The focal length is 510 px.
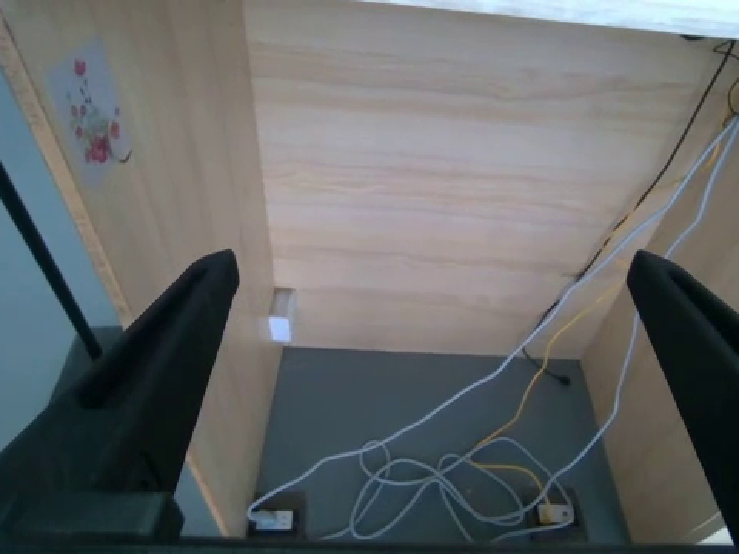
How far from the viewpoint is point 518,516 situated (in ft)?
3.351

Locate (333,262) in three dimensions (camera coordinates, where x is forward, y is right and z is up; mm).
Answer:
(1038, -68, 27)

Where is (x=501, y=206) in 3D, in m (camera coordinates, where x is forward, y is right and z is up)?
(0.940, 0.245, 0.127)

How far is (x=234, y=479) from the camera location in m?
0.845

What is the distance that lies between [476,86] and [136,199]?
55.5 cm

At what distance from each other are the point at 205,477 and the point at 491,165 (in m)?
0.651

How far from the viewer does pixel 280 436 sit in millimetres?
1104

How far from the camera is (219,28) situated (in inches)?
24.17

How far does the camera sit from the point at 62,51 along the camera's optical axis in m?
0.311

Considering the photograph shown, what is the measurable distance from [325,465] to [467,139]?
70.4cm

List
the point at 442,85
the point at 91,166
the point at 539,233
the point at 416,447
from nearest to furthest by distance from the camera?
1. the point at 91,166
2. the point at 442,85
3. the point at 539,233
4. the point at 416,447

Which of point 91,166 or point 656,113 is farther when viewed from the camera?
point 656,113

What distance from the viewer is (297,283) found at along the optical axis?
108.1cm

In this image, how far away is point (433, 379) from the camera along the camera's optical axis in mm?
1199

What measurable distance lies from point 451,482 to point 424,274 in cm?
43.6

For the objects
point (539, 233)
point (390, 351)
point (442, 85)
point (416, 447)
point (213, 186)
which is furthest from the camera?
point (390, 351)

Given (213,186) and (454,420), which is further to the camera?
(454,420)

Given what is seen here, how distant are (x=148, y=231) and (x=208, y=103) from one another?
213 mm

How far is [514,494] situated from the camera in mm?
1045

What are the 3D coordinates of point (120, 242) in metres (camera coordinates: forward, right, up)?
(0.398, -0.184, 0.025)

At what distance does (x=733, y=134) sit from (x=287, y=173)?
0.726 m

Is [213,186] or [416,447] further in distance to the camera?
[416,447]

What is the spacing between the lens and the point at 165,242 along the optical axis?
1.583 feet
